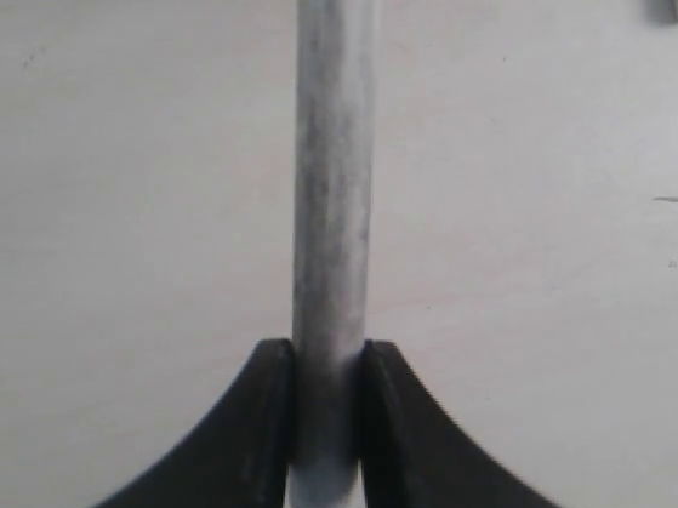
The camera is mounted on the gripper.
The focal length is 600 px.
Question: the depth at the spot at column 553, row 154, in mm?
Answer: 291 mm.

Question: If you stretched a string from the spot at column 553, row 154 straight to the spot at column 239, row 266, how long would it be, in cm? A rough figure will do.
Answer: 16 cm.

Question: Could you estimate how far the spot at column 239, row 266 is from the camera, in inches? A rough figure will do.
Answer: 11 in.

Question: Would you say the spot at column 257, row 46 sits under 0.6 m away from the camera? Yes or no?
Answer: Yes.

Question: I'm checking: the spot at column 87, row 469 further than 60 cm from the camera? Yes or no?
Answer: No.

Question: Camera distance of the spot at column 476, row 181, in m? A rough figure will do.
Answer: 0.29 m.

